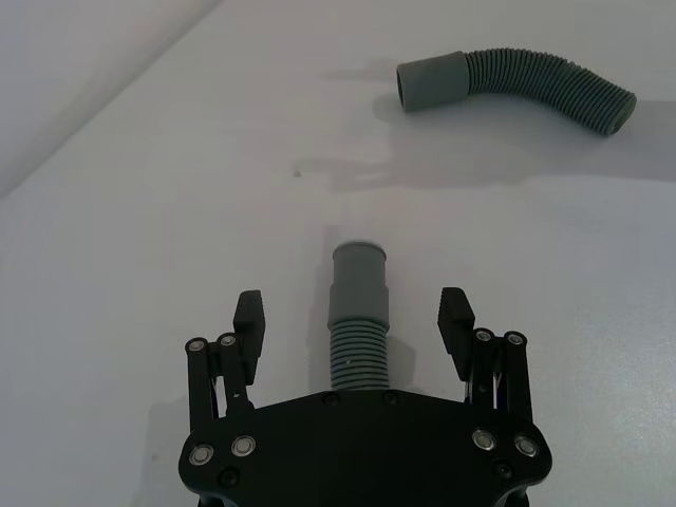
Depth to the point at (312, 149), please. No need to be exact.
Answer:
~27 cm
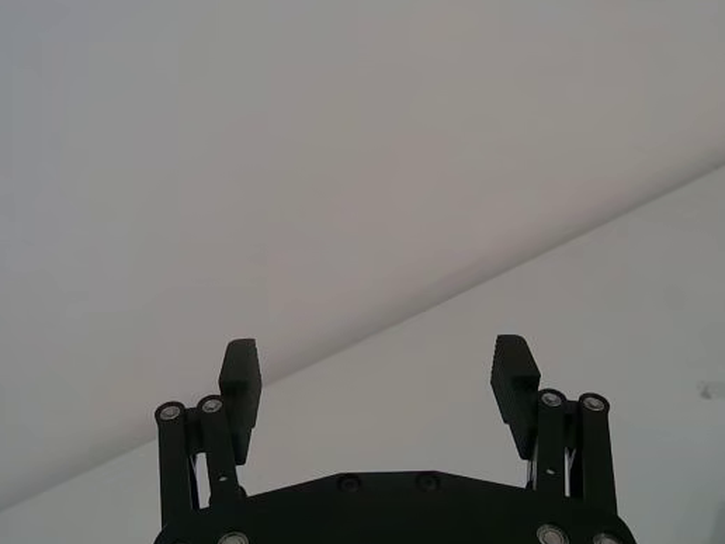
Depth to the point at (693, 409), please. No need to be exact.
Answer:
~29 cm
